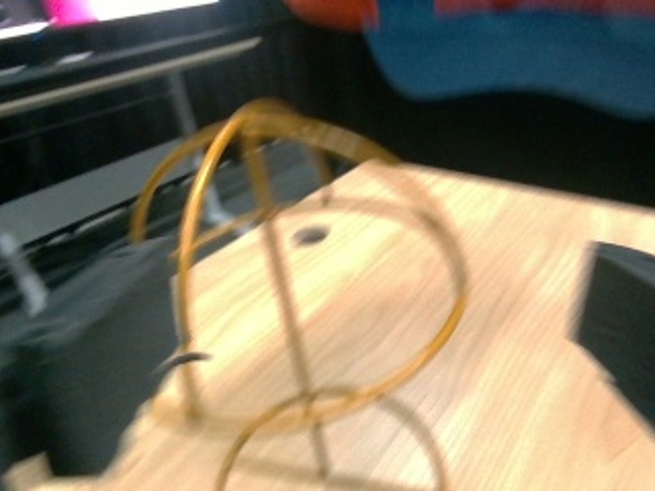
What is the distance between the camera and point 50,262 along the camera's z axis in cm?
187.0

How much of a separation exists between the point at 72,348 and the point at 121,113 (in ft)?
6.773

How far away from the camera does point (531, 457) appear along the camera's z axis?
0.303 m

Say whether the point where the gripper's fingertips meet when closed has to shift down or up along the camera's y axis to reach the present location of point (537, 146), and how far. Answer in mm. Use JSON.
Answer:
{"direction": "up", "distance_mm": 314}

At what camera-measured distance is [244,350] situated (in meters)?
0.432

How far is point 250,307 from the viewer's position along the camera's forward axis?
48.9cm

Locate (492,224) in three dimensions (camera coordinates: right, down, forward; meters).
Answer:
(0.213, -0.028, 0.569)

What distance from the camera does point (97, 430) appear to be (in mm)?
68

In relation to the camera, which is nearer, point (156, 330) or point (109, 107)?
point (156, 330)

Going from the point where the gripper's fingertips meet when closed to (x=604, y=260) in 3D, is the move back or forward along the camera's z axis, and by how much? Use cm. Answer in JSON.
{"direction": "back", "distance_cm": 2.8}

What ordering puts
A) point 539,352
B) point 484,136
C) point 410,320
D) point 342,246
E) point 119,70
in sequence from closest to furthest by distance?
1. point 539,352
2. point 410,320
3. point 342,246
4. point 119,70
5. point 484,136

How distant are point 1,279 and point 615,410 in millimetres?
2127

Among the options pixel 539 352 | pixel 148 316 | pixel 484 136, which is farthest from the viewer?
pixel 484 136

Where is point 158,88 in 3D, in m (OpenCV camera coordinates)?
(-0.732, -0.680, 1.937)

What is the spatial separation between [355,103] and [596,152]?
2.666 ft

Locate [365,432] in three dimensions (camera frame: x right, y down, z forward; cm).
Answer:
(2.9, 14.3, 33.8)

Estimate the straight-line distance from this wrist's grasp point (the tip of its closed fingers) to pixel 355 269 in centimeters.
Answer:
41.3

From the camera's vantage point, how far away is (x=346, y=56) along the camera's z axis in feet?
5.061

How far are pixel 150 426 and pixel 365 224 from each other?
1.189ft

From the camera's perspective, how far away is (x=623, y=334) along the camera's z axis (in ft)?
0.269

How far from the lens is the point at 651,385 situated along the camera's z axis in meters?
0.076

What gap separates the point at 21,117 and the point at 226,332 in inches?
63.45

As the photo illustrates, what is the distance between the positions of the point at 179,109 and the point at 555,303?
1665 millimetres

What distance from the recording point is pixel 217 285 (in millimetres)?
533

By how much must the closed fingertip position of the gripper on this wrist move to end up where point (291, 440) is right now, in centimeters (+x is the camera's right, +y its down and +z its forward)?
(-3.9, 14.3, 22.8)

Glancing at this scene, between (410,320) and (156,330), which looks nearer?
(156,330)

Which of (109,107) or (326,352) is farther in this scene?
(109,107)
